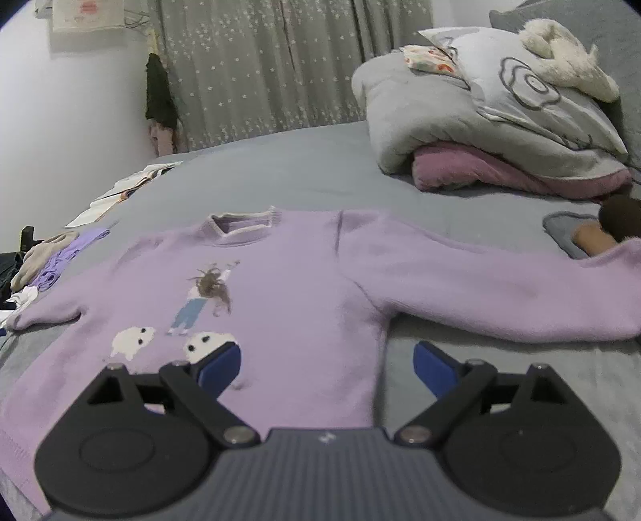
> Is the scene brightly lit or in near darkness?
Brightly lit
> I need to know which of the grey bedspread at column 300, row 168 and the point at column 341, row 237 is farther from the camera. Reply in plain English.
Looks like the grey bedspread at column 300, row 168.
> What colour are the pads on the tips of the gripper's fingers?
Dark blue
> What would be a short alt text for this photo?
Robot gripper facing a lilac sweater on a bed
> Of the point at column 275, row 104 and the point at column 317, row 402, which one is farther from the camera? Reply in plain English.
The point at column 275, row 104 is the more distant one.
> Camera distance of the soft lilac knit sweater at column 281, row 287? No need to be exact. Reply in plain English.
321 mm, roughly.
